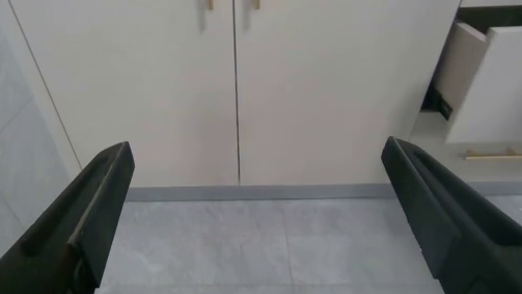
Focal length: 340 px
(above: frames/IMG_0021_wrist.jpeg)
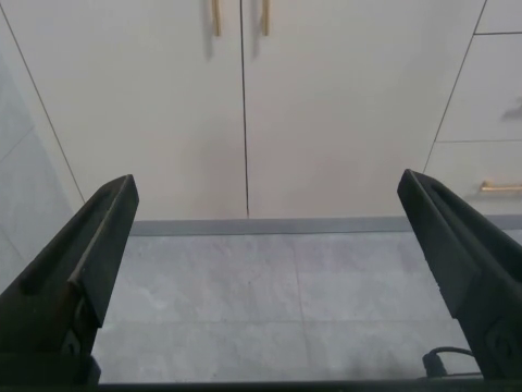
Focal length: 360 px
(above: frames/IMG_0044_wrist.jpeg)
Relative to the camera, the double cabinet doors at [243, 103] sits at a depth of 0.703 metres.
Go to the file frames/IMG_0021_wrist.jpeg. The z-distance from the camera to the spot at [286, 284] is 0.800 metres.
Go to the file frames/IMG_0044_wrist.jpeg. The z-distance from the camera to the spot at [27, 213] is 0.676 metres.
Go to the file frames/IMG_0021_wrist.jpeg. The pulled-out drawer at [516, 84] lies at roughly 0.634 metres from the camera.
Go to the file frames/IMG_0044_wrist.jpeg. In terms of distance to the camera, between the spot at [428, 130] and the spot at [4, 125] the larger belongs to the spot at [428, 130].
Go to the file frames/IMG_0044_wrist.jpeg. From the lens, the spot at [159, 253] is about 0.965 metres away.
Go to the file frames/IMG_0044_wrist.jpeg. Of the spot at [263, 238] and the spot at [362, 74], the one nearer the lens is the spot at [362, 74].
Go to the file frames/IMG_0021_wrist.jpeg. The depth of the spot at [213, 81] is 0.706 metres.
